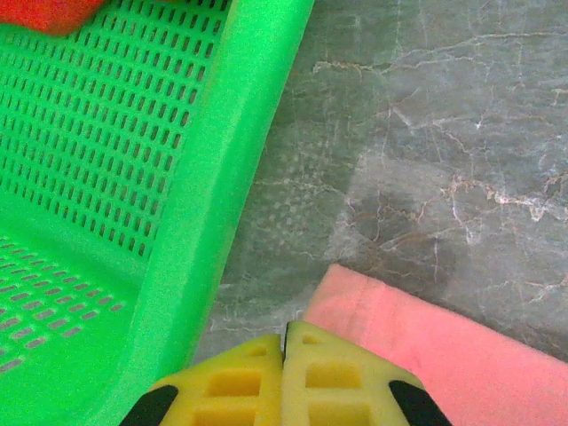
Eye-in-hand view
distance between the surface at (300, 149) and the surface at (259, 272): 0.061 m
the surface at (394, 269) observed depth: 0.150 m
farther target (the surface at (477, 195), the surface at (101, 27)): the surface at (101, 27)
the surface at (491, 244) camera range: 0.140 m
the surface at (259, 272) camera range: 0.166 m
